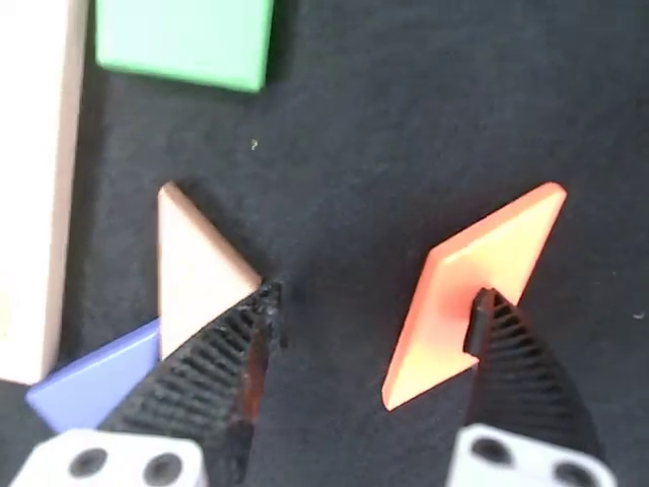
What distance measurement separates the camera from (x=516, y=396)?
8.6 centimetres

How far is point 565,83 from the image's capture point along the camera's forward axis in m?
0.110

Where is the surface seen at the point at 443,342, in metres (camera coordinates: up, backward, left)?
(-0.030, -0.130, -0.035)

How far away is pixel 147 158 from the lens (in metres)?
0.118

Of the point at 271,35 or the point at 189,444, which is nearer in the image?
the point at 189,444

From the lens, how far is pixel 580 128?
0.374 feet

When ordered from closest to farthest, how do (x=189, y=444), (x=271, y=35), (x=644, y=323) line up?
(x=189, y=444) → (x=271, y=35) → (x=644, y=323)

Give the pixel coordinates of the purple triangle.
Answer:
(86, 386)

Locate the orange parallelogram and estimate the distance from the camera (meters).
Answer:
(477, 264), 0.120 meters

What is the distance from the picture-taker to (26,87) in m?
0.103

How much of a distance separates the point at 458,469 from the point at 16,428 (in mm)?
144

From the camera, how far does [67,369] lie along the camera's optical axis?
0.436 ft

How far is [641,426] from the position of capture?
0.480 feet

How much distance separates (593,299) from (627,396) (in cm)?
3.8

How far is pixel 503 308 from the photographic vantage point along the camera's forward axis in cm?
11.1

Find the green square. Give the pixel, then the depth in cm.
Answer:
(183,41), 9.8 cm

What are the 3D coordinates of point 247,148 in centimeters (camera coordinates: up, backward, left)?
(2.2, -11.7, 1.8)

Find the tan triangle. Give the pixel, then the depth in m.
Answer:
(199, 264), 0.117 m

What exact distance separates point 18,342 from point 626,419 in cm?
18.2

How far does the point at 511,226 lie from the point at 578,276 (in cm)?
2.9

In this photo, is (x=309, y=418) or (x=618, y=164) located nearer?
(x=618, y=164)

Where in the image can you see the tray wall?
(37, 183)
